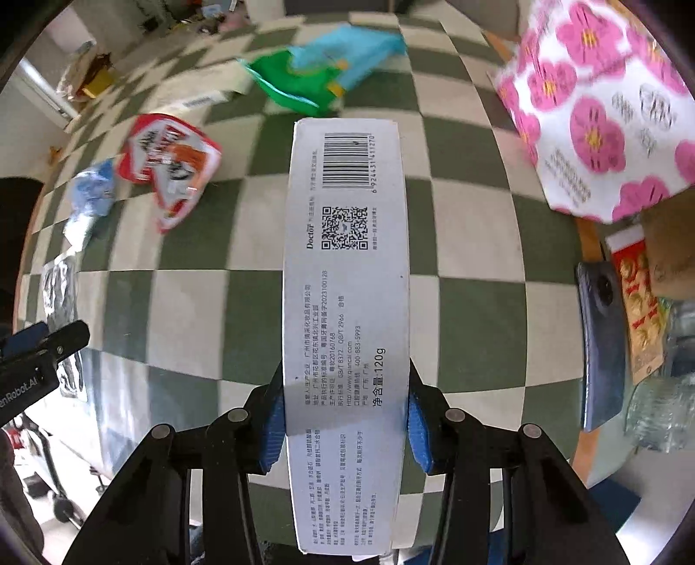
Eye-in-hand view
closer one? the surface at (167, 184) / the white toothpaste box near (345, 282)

The white toothpaste box near (345, 282).

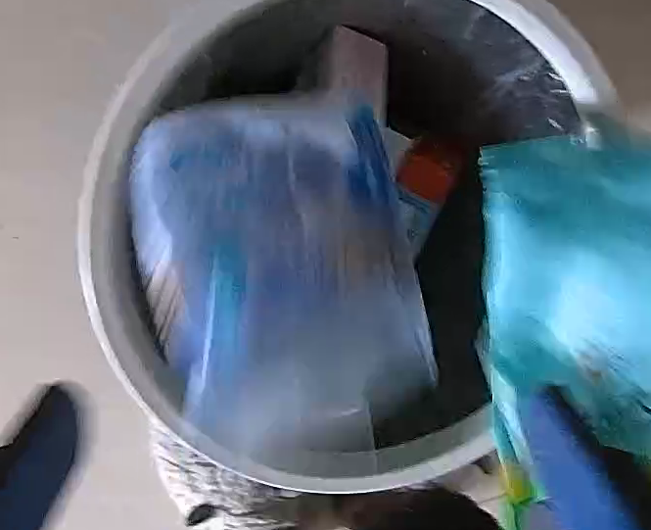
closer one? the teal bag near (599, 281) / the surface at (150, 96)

The teal bag near (599, 281).

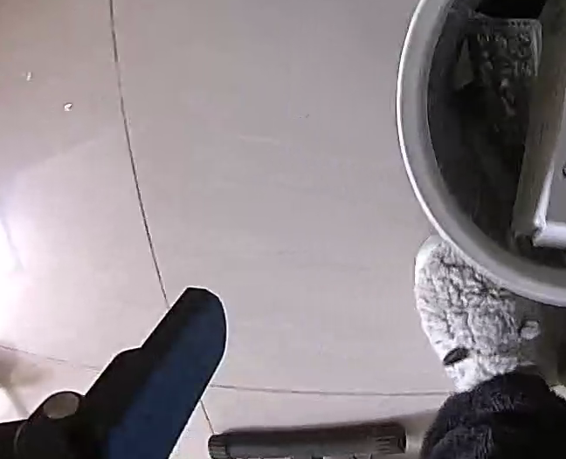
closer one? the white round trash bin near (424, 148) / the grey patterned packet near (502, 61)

The white round trash bin.

